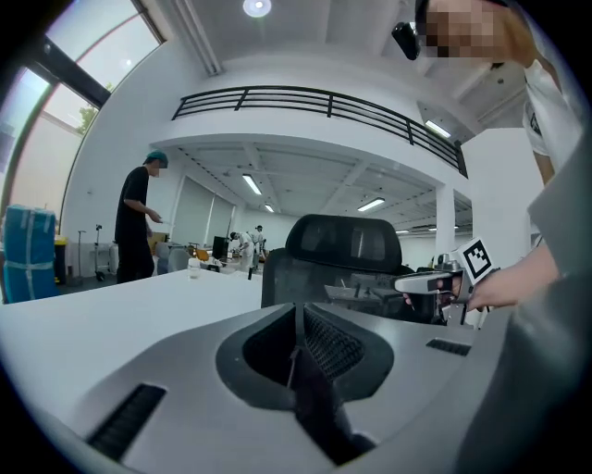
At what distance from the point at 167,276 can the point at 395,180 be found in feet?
11.294

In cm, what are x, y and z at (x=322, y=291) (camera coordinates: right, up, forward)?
(8.5, -17.8, 43.8)

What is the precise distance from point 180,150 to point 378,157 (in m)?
3.743

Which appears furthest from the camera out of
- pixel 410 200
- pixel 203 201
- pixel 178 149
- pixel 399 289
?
pixel 203 201

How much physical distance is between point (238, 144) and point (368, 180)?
2630mm

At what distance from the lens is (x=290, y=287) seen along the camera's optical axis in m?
0.458

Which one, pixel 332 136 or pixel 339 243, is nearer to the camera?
pixel 339 243

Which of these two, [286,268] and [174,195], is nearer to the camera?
[286,268]

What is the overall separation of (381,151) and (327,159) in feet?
3.146

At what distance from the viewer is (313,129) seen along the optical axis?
1.511 m

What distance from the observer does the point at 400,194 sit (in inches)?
111.41

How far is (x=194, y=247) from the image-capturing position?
337.9cm

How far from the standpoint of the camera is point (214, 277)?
74.9 centimetres

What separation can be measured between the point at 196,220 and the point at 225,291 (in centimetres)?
389.4

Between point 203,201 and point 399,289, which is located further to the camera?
point 203,201

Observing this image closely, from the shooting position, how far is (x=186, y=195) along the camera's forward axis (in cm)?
288.6

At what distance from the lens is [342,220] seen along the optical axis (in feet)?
1.517

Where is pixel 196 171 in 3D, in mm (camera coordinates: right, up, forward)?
(-2562, 1683, 2954)

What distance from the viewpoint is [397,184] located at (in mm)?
2463

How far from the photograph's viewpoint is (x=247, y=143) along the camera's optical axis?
1.868 m

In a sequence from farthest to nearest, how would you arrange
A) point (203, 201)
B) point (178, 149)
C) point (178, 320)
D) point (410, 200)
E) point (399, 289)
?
point (203, 201) → point (410, 200) → point (178, 149) → point (178, 320) → point (399, 289)

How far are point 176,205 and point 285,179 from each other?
2688 millimetres

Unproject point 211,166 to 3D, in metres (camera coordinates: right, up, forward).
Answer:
(-2.137, 1.788, 2.982)
